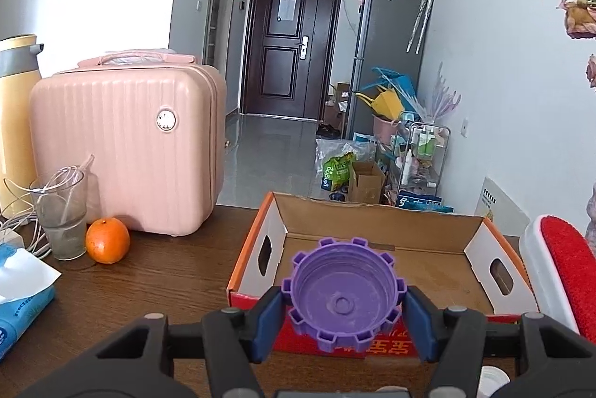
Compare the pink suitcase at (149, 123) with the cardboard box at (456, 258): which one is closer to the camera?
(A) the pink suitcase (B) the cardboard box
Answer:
(A)
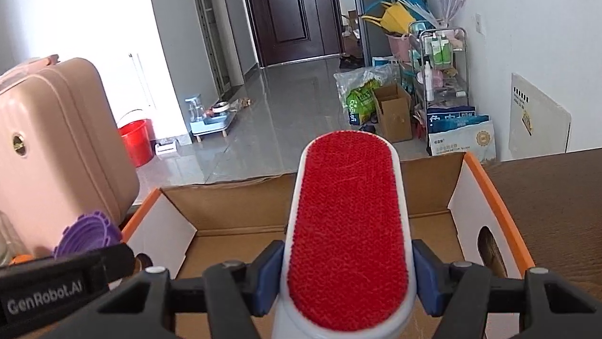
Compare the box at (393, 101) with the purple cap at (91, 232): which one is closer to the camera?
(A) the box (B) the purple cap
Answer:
(B)
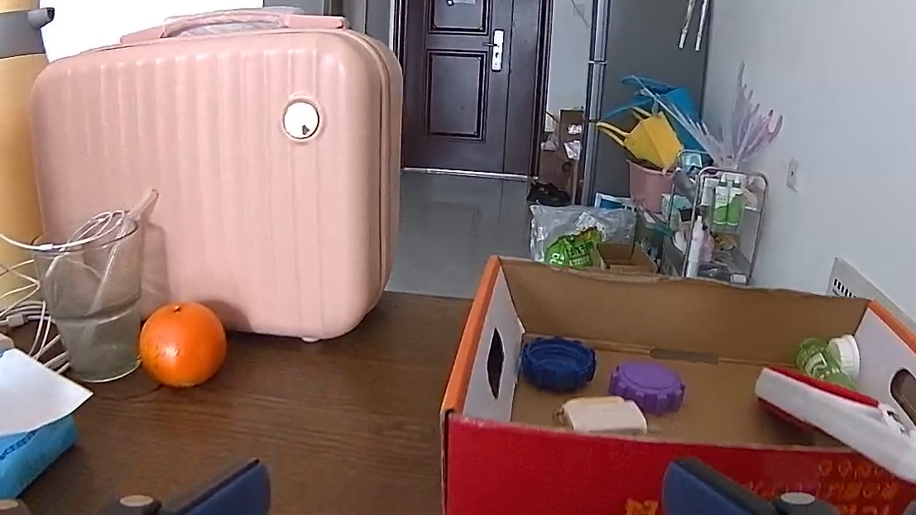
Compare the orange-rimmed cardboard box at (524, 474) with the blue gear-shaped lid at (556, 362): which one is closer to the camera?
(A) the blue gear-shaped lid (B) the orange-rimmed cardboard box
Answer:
(B)
